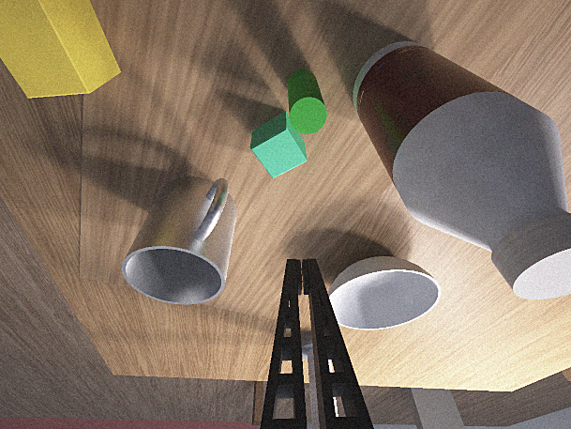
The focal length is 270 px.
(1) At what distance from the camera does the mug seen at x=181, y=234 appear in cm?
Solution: approx. 21.7 centimeters
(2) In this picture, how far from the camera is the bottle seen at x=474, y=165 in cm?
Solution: approx. 10.4 centimeters
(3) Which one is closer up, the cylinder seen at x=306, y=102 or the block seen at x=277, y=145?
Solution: the cylinder
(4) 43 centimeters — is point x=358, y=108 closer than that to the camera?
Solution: yes
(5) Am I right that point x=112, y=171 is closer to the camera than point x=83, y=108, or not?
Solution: no
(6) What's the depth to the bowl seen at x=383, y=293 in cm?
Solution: approx. 40.4 centimeters
